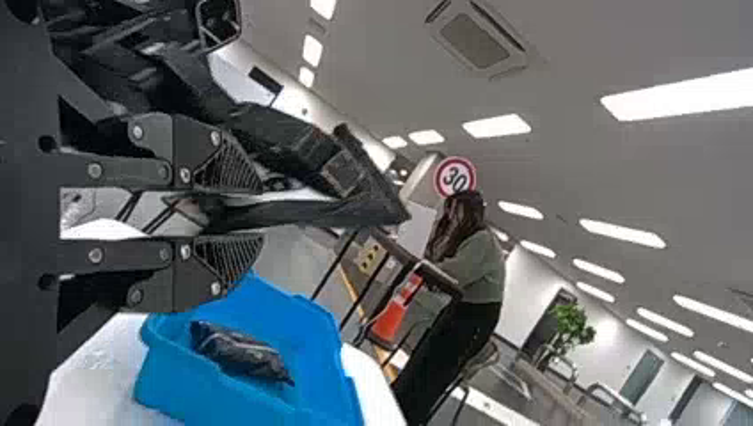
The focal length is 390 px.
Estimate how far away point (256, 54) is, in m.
6.675
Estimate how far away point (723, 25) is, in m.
2.007
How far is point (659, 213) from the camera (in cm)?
392.0
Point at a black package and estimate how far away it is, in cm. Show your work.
Location: (244, 355)
Endpoints: (192, 339), (288, 371)
Size in the image = sqrt((288 - 192)^2 + (371 - 339)^2) = 101 px
Real size: about 12.3 cm
Distance = focal length * real size / size in the image = 390 * 12.3 / 101 = 47.5 cm
